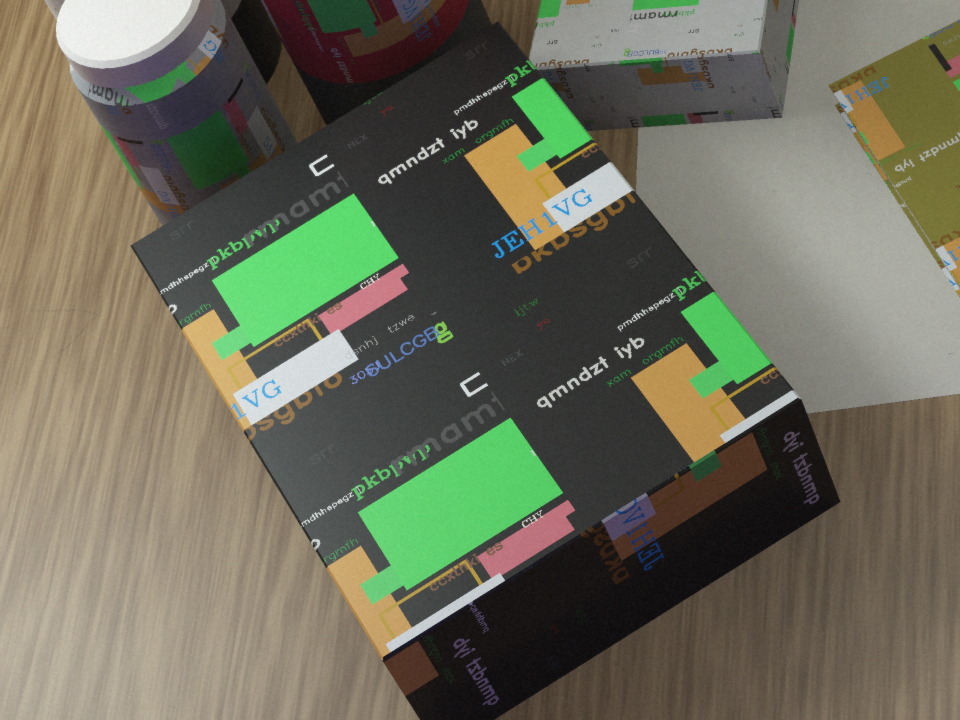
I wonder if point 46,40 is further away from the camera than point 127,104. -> yep
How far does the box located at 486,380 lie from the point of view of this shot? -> roughly 101.4 cm
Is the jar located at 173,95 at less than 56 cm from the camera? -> nope
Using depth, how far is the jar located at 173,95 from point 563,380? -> roughly 19.9 cm
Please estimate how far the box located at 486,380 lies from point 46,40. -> roughly 34.8 cm
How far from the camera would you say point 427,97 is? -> roughly 109.9 cm
